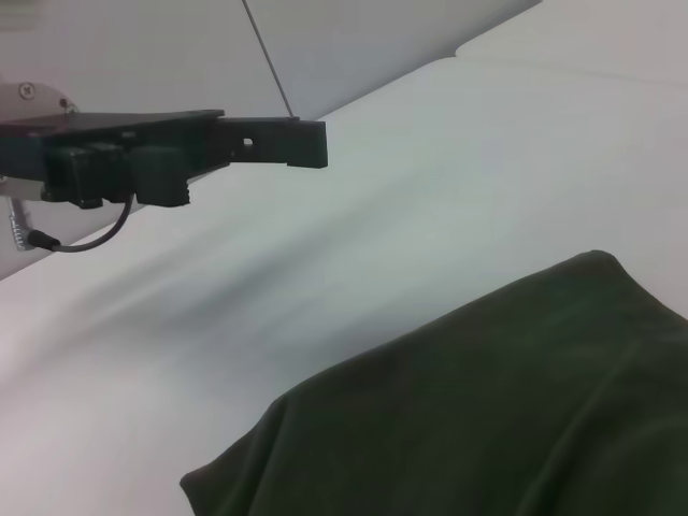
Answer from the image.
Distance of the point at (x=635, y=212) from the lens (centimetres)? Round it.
Roughly 40 centimetres.

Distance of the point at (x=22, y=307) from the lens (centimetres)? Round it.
Roughly 62 centimetres.

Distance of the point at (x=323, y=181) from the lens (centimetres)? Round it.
Roughly 63 centimetres.

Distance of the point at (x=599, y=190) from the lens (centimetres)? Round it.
Roughly 44 centimetres.

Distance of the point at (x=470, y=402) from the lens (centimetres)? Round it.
Roughly 31 centimetres.

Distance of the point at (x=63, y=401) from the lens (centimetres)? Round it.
Roughly 46 centimetres.

